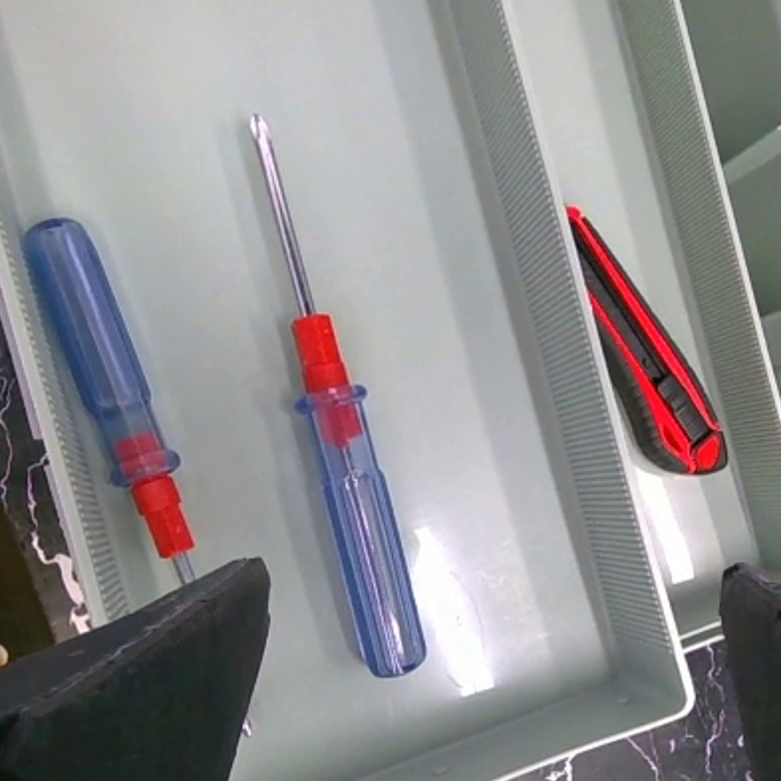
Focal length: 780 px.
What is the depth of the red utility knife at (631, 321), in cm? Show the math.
Real size ≈ 12.7 cm
Opposite edges: (592, 224), (694, 474)
Size in the image = √((694 − 592)² + (474 − 224)²) = 270 px
Depth = focal length × real size / size in the image = 780 × 12.7 / 270 = 36.7 cm
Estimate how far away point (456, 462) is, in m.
0.277
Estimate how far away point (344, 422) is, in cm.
24.8
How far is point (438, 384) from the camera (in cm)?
27.6
